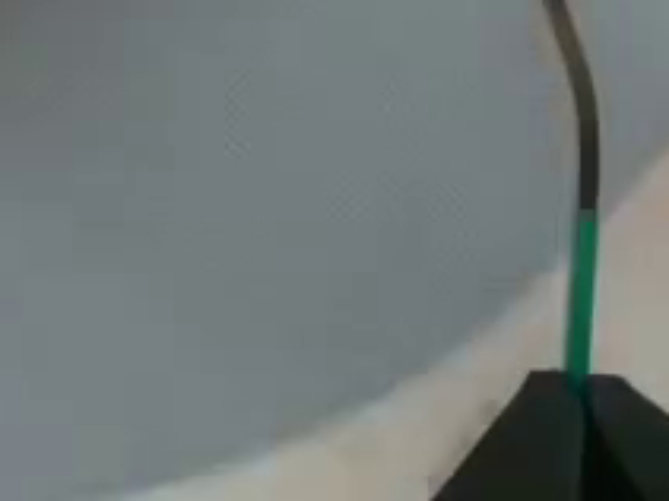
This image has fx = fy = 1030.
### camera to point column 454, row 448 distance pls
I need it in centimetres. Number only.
19.4

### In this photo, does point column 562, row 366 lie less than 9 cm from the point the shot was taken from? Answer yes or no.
No.

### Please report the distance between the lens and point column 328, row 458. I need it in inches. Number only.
7.9

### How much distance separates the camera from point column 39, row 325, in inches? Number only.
8.2

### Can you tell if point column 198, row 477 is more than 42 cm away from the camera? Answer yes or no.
No.

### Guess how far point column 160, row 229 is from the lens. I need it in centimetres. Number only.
19.7

